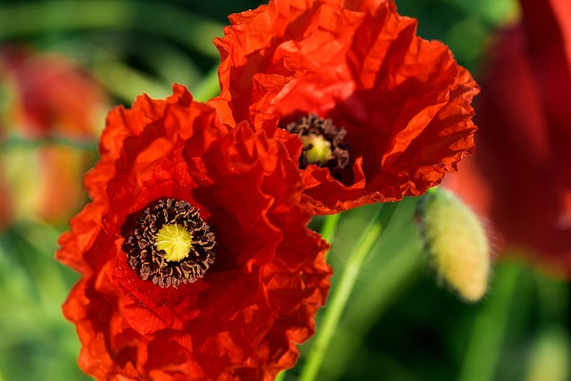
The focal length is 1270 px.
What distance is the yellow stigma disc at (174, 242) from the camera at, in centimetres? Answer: ~29.5 centimetres
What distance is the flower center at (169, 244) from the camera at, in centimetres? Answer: ~29.4 centimetres
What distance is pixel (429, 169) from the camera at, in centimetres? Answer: ~26.2 centimetres
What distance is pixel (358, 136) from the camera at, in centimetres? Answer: ~30.8 centimetres
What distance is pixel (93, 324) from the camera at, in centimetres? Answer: ~25.0 centimetres
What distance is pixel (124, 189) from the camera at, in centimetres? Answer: ~25.4 centimetres
